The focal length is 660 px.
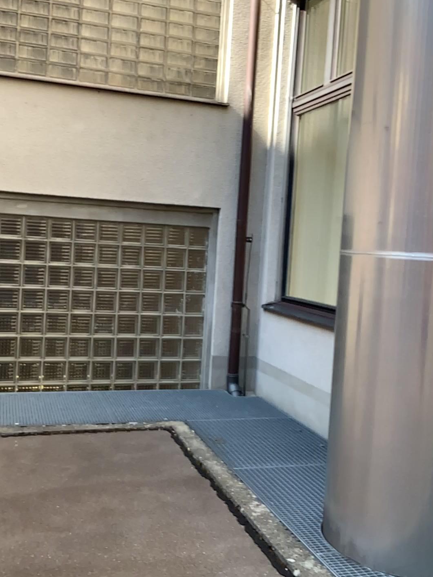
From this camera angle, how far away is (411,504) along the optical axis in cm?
273

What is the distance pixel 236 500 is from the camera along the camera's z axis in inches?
136

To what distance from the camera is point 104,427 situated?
4.62 metres

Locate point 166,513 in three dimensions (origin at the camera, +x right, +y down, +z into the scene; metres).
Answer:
(-0.25, 1.12, 3.30)

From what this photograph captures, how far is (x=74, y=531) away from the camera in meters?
3.06

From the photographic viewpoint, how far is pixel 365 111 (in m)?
2.83

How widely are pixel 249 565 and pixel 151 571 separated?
0.41 m

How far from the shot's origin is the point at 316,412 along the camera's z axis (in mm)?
4967

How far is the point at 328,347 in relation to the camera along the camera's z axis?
196 inches

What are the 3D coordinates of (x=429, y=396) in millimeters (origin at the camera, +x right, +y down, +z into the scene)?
(864, 438, 2688)

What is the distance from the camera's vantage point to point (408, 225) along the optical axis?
270cm

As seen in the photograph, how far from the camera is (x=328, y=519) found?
309 cm

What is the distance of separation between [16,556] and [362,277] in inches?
74.3

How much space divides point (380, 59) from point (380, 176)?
485 millimetres

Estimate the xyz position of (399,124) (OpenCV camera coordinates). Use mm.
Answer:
(750, -676, 2691)
